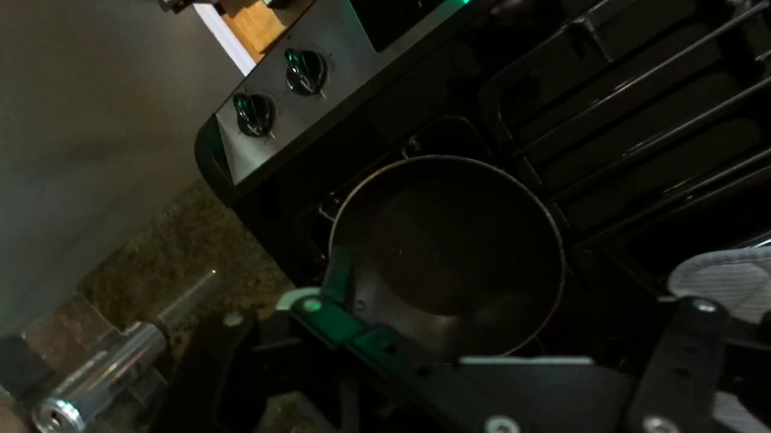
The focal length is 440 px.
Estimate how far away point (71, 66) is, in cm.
83.5
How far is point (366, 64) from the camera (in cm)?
42.9
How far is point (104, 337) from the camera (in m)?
0.638
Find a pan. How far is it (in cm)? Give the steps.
Position in the image: (446, 230)
Endpoints: (343, 204), (557, 303)
Size in the image = √((557 - 343)² + (303 - 204)²) = 236 px
Physical size ≈ 20.1 cm
Distance = focal length · physical size / size in the image = 440 · 20.1 / 236 = 37.5 cm
